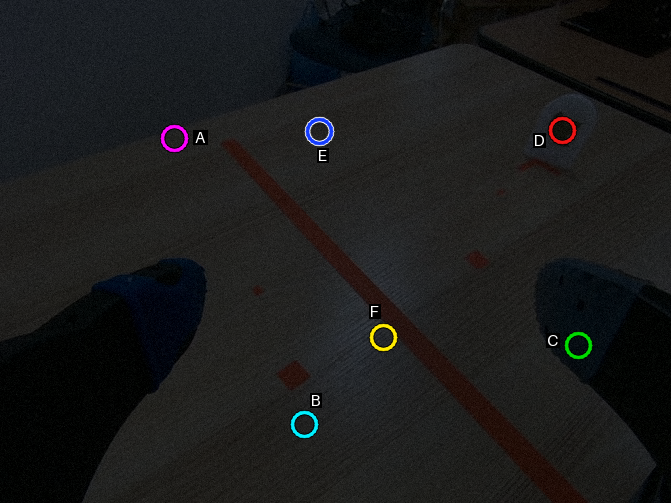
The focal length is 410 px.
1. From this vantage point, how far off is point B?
0.299 m.
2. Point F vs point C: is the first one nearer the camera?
No.
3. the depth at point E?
0.556 m.
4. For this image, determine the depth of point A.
0.530 m.
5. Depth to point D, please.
0.499 m.
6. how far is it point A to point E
0.188 m.
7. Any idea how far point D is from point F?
0.357 m.
